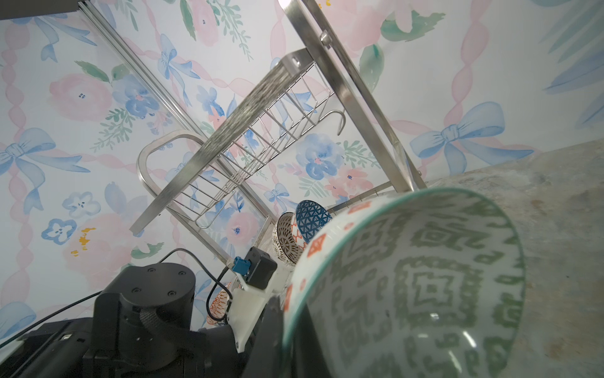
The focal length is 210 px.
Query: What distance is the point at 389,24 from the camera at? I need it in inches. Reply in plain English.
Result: 13.9 inches.
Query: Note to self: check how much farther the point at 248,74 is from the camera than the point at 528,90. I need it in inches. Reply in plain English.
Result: Roughly 9.9 inches.
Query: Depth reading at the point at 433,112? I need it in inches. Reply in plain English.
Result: About 15.5 inches.
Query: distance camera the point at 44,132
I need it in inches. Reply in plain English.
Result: Maybe 22.2 inches.
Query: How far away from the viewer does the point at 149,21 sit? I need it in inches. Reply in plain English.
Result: Looks like 24.6 inches.
